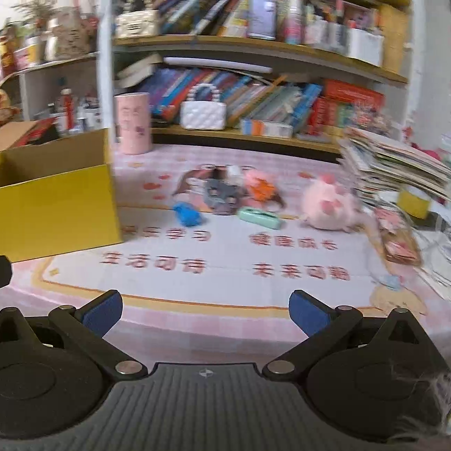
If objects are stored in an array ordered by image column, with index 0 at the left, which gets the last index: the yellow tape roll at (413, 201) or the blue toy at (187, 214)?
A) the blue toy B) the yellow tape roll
B)
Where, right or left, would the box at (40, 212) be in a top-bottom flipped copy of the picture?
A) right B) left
B)
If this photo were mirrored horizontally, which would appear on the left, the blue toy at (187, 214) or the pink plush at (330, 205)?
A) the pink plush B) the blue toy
A)
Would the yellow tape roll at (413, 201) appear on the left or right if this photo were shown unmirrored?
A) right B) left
A)
